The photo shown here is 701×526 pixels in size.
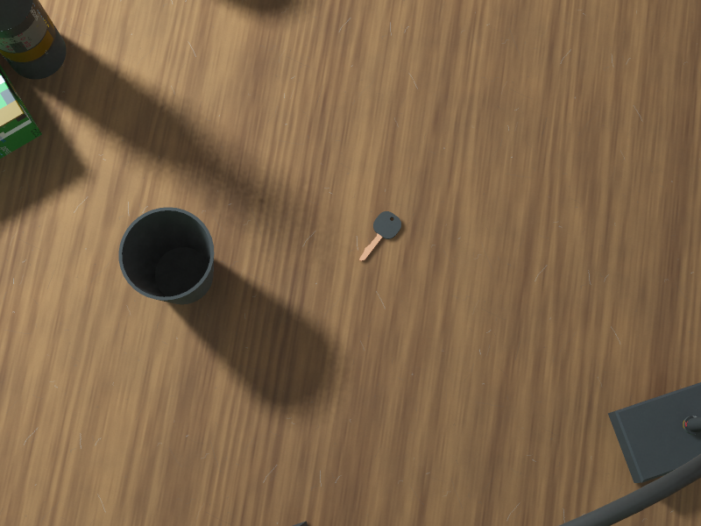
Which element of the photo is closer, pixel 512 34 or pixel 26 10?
pixel 26 10

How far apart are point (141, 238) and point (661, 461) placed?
52.4 centimetres

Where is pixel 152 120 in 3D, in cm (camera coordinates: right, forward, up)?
(-20.2, 105.2, 14.6)

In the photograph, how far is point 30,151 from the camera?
1045mm

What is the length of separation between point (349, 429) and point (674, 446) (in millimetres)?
303

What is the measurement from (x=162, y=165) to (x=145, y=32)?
14.6cm

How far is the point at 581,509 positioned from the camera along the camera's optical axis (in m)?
0.969

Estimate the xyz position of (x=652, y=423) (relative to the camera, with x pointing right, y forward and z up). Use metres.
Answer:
(0.281, 0.956, -0.150)

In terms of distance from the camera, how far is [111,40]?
107.1 centimetres

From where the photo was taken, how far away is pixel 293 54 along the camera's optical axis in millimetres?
1067

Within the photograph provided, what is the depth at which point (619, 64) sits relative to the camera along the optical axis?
1.065 metres

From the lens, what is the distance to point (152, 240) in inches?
38.49

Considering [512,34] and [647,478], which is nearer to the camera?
[647,478]

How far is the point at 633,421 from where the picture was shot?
95.7 cm

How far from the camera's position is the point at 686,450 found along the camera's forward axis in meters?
0.951

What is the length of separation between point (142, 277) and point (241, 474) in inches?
8.23
